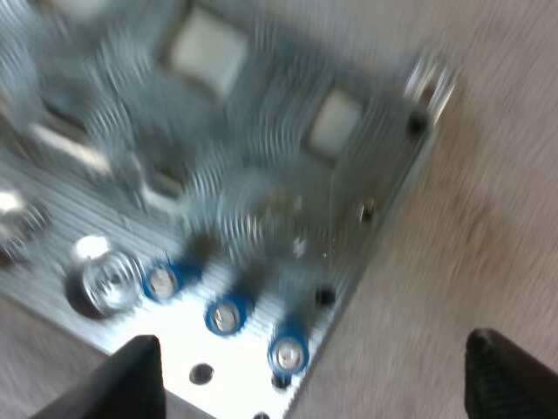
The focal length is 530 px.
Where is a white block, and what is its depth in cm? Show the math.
Location: (210, 48)
Edges: (179, 33), (239, 70)
Span in pixels = sqrt((239 - 179)**2 + (70 - 33)**2) = 70 px
True span ~ 3.5 cm
Distance from the camera = focal length * true span / span in pixels = 530 * 3.5 / 70 = 26.5 cm
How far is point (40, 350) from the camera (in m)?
0.319
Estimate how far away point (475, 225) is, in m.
0.320
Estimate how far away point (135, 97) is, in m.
0.258
